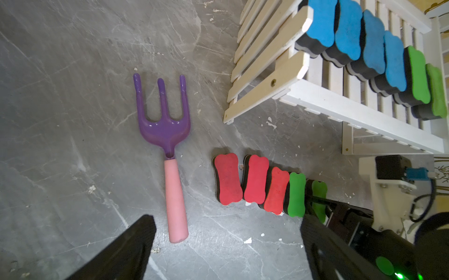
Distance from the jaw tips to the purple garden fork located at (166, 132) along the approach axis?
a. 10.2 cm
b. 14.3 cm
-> b
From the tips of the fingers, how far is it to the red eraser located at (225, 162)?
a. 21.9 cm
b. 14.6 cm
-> b
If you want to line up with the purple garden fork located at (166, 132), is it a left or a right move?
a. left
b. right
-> a
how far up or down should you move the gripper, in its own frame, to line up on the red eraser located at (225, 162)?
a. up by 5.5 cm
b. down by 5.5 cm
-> b
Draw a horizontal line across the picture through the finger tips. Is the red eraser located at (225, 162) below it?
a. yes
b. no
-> b
